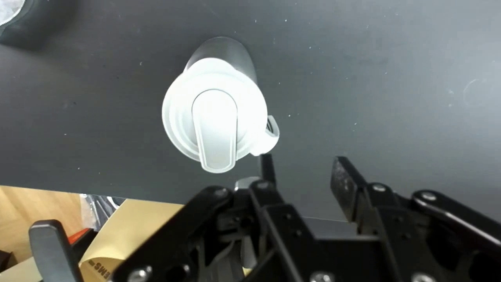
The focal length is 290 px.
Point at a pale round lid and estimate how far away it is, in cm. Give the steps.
Position in the image: (214, 112)
Opposite edges: (172, 82), (256, 146)
Span in pixels = √((256 − 172)² + (146 − 82)²) = 106 px
Real span ≈ 8.7 cm
Distance = focal length × real span ÷ span in pixels = 290 × 8.7 ÷ 106 = 23.8 cm
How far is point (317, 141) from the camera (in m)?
0.518
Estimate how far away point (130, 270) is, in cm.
7.9
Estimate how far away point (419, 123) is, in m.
0.517
